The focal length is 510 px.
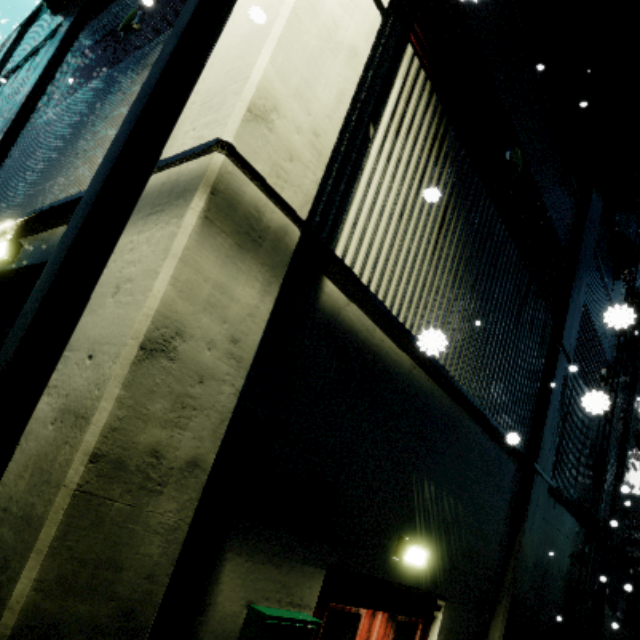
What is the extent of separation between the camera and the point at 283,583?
4414 millimetres

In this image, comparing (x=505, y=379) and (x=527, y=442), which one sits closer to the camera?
(x=505, y=379)

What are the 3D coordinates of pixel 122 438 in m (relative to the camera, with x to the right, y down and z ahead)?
(-1.23, 0.74, 3.07)

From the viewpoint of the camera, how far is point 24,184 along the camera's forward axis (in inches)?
312

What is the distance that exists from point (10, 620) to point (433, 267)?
551 centimetres

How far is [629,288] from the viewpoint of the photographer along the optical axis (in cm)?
1465

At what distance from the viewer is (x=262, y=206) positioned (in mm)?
4023

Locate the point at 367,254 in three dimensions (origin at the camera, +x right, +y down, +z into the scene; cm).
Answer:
(49, -65, 545)

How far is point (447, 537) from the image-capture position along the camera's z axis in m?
6.90

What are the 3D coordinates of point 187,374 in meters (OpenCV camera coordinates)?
(-0.91, 0.39, 3.45)

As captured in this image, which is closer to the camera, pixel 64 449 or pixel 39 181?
pixel 64 449

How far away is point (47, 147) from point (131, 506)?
702cm

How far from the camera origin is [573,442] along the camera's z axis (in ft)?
38.3

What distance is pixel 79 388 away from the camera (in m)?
3.28

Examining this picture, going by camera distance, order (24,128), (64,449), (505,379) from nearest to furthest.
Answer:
(64,449)
(505,379)
(24,128)

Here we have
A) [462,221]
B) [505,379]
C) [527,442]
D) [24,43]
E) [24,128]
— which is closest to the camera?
[462,221]

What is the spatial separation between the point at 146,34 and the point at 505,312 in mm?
6713

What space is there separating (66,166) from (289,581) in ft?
19.4

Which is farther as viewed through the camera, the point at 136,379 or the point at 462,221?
the point at 462,221

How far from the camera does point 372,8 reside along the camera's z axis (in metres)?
5.16

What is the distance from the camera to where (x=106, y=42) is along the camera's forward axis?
9.05 metres

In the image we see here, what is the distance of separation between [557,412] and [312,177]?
7.84 meters

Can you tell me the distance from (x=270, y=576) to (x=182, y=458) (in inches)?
66.1
